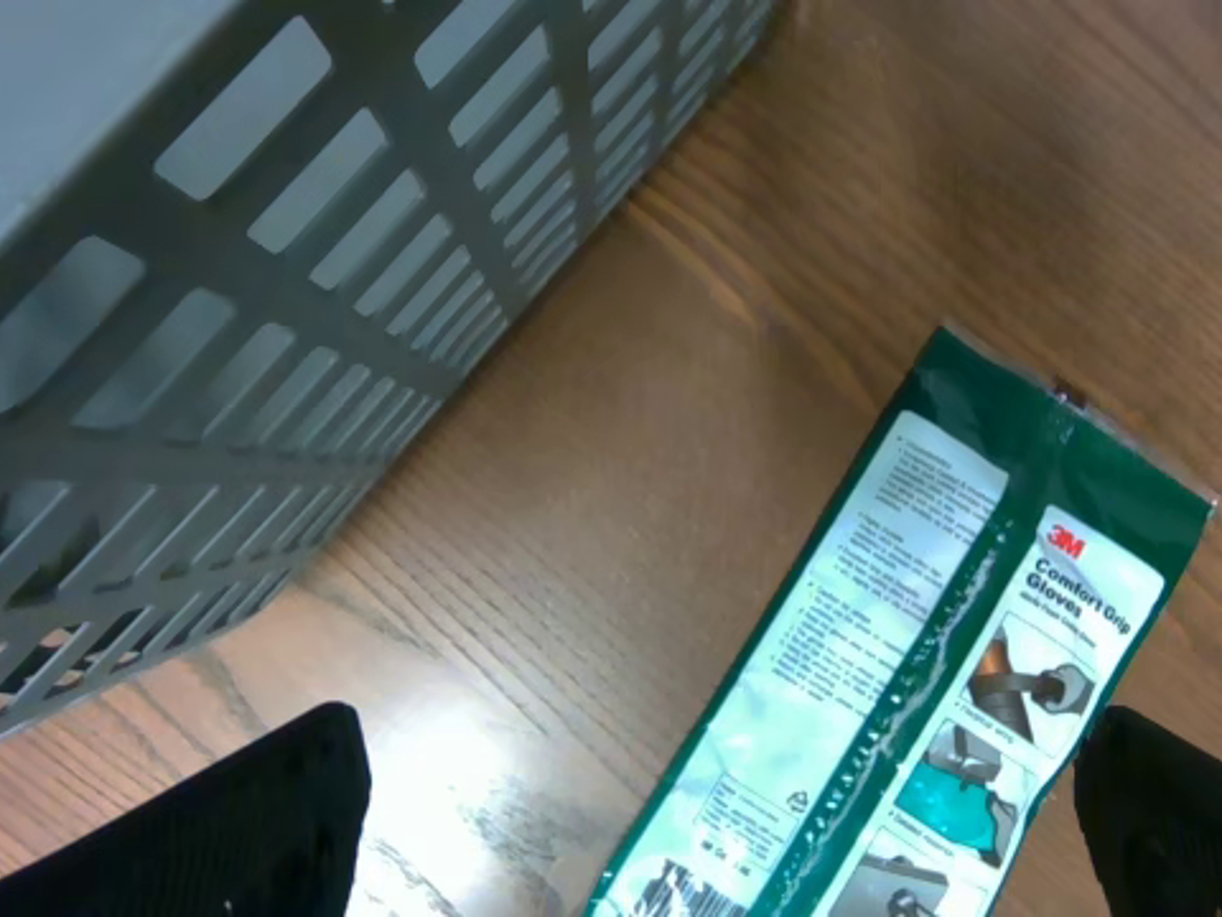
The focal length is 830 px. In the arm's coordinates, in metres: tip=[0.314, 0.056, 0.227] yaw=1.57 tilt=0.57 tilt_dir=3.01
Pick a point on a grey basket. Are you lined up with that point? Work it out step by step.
Grey basket: at (192, 332)
Going straight down, the gripper lands at: (665, 611)
Offset right in the image ≈ -0.077 m
Offset up in the image ≈ 0.056 m
Image right, in the arm's axes = (cos(yaw), sin(yaw)) = (cos(1.57), sin(1.57)) = (0.001, 1.000)
Image up, in the arm's axes = (-sin(yaw), cos(yaw)) = (-1.000, 0.001)
Move = offset right × image right + offset up × image up = -0.077 × (0.001, 1.000) + 0.056 × (-1.000, 0.001) = (-0.056, -0.077) m
Goal = tip + move = (0.314, 0.056) + (-0.056, -0.077) = (0.258, -0.021) m
Distance to move = √((-0.056)² + (-0.077)²) = 0.095 m
Lined up (within 0.02 m)? 0.095 ≥ 0.02, so no
